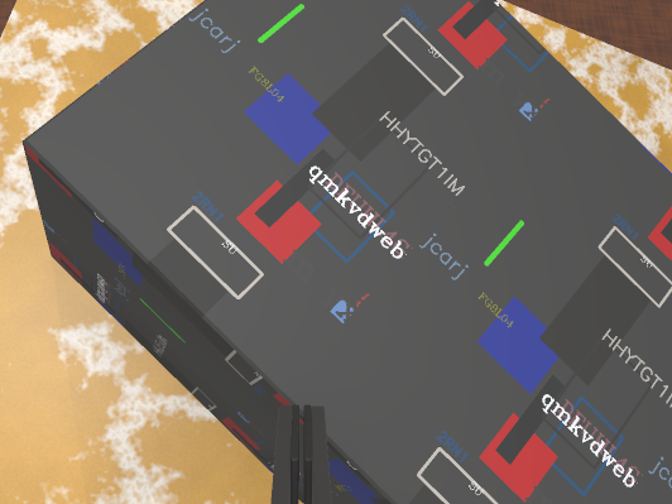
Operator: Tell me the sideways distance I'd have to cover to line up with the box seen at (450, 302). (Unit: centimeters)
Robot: 3.8 centimeters right.
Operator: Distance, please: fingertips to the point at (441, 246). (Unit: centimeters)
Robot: 6.6 centimeters.
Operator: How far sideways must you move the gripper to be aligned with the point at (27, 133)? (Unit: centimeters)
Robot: 10.4 centimeters left.
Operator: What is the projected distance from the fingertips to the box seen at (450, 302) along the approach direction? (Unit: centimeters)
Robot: 3.0 centimeters.
